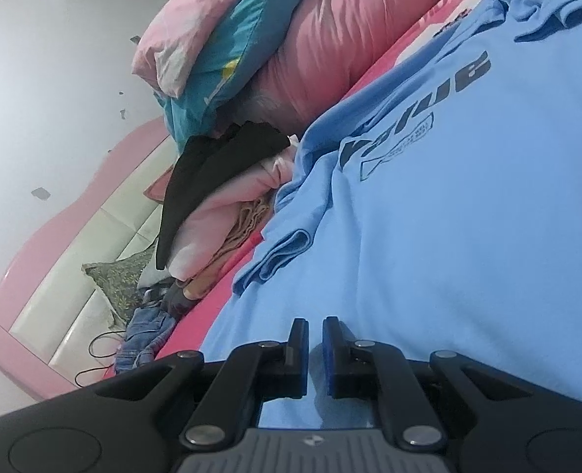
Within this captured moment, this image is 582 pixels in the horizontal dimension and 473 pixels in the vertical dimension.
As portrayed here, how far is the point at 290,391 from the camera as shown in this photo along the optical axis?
0.093 m

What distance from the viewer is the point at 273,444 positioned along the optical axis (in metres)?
0.055

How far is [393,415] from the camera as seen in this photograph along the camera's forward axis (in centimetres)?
6.1

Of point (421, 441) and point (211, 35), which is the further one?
point (211, 35)

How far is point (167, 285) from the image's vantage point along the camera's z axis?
0.686 meters

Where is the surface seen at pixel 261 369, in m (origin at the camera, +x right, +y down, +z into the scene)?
(-0.008, 0.034, 0.091)

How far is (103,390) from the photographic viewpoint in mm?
70

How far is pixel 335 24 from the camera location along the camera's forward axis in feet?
1.794

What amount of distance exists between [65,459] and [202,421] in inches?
1.10

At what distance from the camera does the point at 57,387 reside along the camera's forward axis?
41.62 inches

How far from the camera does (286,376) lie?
0.092 meters

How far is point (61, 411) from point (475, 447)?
7.9cm

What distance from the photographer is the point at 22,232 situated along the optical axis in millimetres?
1306

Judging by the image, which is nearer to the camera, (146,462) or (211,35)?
(146,462)

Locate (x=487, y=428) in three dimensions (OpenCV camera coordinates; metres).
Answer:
(0.035, 0.034, 0.052)

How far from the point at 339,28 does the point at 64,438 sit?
637 mm

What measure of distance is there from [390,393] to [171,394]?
1.86 inches

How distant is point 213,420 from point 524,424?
5.9 cm

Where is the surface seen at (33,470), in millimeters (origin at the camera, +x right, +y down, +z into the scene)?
(-45, 38, 41)

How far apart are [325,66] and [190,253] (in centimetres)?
37.7
